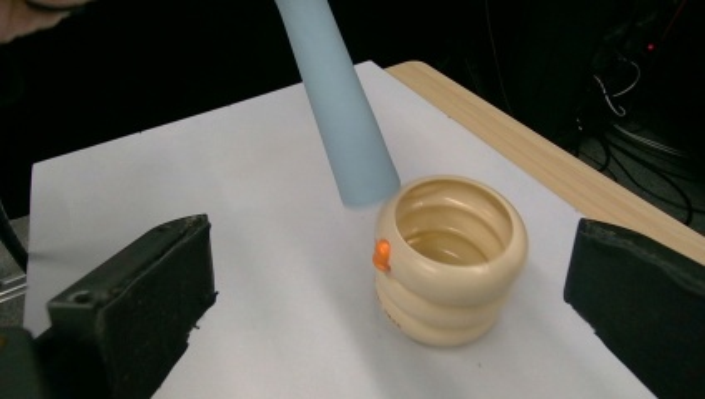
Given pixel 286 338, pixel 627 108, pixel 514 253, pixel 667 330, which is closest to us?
pixel 667 330

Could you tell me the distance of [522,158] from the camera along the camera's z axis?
1.496ft

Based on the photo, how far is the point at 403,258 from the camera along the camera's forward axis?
224 millimetres

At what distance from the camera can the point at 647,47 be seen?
1390mm

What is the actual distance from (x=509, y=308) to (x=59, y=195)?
1.628 feet

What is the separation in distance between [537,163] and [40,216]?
57.8cm

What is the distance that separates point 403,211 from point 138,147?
0.390m

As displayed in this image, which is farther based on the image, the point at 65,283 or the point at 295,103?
the point at 295,103

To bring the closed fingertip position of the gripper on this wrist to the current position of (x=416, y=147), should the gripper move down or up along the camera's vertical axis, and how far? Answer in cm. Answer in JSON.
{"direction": "up", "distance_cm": 7.2}

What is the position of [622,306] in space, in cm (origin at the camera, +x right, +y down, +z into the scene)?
(5.4, 2.1, 7.1)

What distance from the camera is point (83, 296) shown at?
56 mm

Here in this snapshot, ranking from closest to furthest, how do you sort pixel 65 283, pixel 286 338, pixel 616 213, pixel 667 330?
pixel 667 330 → pixel 286 338 → pixel 65 283 → pixel 616 213

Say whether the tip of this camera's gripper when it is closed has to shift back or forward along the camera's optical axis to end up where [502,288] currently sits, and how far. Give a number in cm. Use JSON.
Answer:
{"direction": "forward", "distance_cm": 11.3}

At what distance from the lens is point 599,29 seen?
110.3cm

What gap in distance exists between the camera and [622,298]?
0.071 metres

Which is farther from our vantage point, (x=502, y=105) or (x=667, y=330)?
(x=502, y=105)

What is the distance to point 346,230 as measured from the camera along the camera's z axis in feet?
1.200

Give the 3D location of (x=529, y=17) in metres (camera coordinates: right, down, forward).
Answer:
(0.618, -0.634, 1.251)

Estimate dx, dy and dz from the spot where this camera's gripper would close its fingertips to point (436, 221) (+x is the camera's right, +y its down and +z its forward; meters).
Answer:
(0.056, 0.011, 0.165)

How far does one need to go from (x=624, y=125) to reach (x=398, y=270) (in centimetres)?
170.7

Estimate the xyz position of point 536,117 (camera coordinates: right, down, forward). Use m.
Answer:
(0.702, -0.313, 1.374)

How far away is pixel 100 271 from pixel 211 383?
25.0 cm

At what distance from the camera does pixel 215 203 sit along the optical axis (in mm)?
399

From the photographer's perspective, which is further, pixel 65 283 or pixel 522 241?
pixel 65 283

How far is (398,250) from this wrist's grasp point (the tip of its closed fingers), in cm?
12.0

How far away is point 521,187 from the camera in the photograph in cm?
39.6
